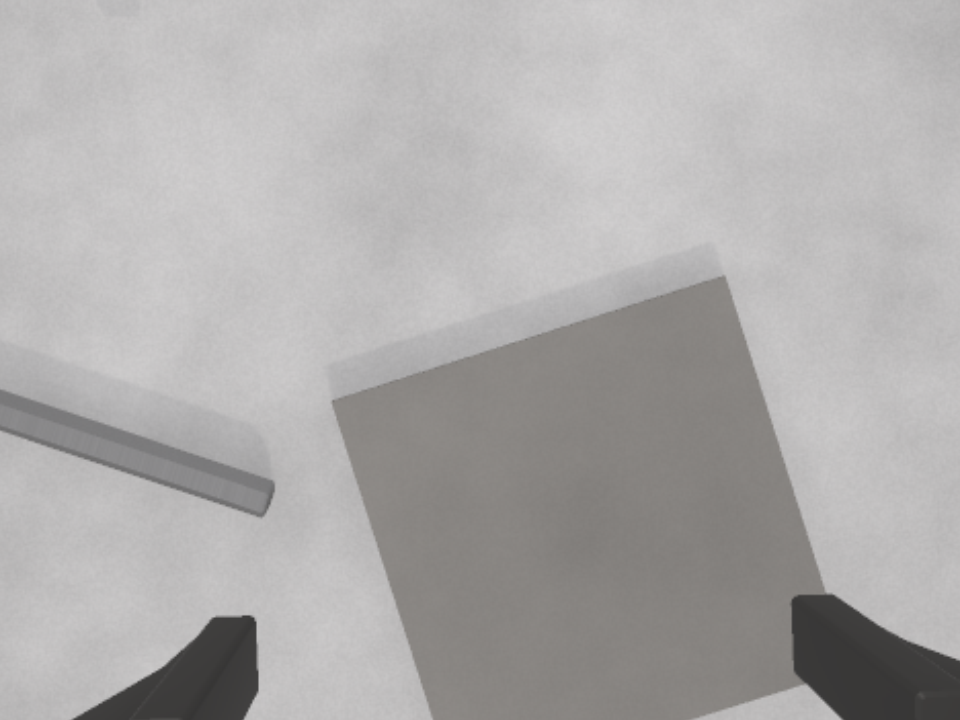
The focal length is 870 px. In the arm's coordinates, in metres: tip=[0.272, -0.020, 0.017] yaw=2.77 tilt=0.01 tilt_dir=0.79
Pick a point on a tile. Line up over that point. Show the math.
Tile: pixel (585, 532)
Spot straight below the gripper: (502, 549)
Gap right in the picture ≈ 0.018 m
Gap up in the picture ≈ 0.003 m
Picture right, in the arm's axes = (cos(yaw), sin(yaw)) = (cos(2.77), sin(2.77)) = (-0.932, 0.363)
Picture up, in the arm's axes = (-sin(yaw), cos(yaw)) = (-0.363, -0.932)
Move = gap right × picture right + gap up × picture up = 0.018 × (-0.932, 0.363) + 0.003 × (-0.363, -0.932) = (-0.018, 0.004) m
New position = tip + move = (0.272, -0.020) + (-0.018, 0.004) = (0.254, -0.016) m
Distance to move = √((-0.018)² + 0.004²) = 0.018 m
Lined up to begin with (within 0.02 m)? 0.018 < 0.02, so yes
